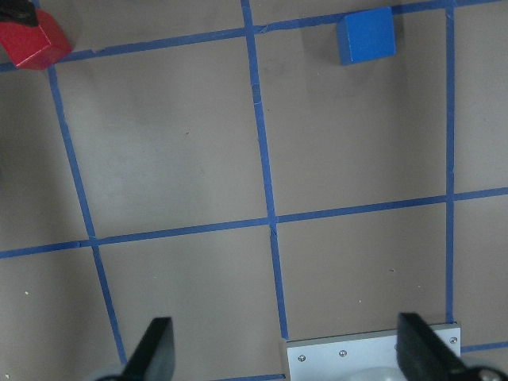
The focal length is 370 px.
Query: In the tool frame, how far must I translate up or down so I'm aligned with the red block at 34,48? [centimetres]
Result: You'd move 18.4 centimetres up.
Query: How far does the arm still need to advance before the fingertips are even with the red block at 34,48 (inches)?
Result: Close to 10.1 inches.
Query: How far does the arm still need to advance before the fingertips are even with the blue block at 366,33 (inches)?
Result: Close to 10.1 inches.
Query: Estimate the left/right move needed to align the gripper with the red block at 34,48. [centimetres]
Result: Probably 25.2 centimetres to the left.
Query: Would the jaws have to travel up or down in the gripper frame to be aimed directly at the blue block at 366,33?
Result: Shift up.
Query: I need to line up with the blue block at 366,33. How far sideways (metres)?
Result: 0.105 metres to the right, more or less.
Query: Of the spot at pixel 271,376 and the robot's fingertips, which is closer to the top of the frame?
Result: The robot's fingertips are nearer the top of the frame than the spot at pixel 271,376.
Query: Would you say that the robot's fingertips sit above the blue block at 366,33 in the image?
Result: No.
